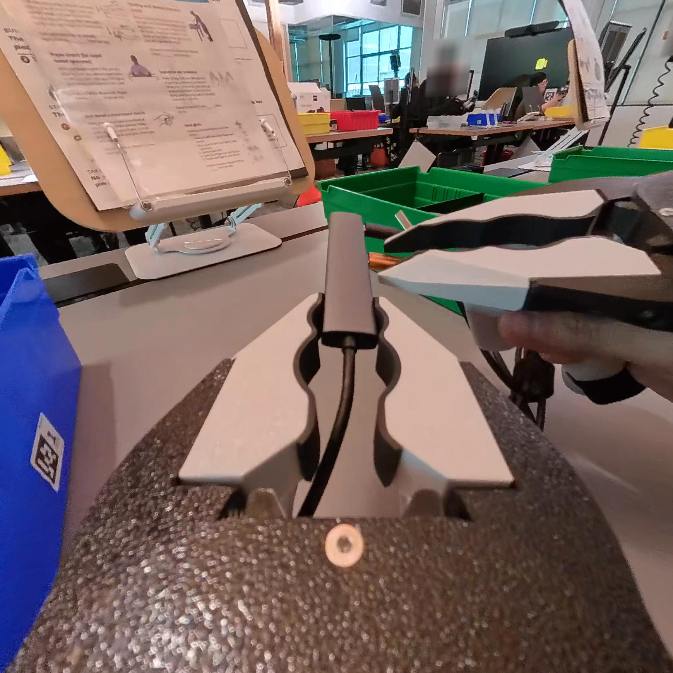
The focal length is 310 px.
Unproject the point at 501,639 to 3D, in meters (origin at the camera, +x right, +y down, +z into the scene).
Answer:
(0.022, 0.040, 0.041)

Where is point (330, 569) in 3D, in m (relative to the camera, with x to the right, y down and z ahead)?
(-0.001, 0.035, 0.048)

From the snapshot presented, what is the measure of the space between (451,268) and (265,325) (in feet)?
0.811

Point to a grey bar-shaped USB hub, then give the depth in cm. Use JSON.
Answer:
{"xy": [345, 273], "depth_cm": 14.5}

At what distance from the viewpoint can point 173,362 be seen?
299 mm

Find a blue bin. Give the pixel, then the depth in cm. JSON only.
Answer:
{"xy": [16, 362], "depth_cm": 18.4}

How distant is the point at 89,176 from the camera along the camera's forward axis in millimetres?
335

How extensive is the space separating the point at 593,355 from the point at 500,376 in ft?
0.234

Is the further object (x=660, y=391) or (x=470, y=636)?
(x=660, y=391)

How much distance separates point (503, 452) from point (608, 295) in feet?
0.246

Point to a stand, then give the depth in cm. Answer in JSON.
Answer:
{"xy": [200, 202], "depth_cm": 38.2}

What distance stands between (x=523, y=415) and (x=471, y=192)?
1.610ft

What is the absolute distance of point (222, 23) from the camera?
0.416 metres

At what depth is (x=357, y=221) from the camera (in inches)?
7.64

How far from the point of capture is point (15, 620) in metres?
0.132

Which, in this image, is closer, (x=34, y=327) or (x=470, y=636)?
(x=470, y=636)

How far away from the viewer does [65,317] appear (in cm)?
37.3

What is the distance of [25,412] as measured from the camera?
7.10 inches

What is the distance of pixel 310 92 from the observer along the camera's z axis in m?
2.182

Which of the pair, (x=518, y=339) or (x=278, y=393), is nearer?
(x=278, y=393)
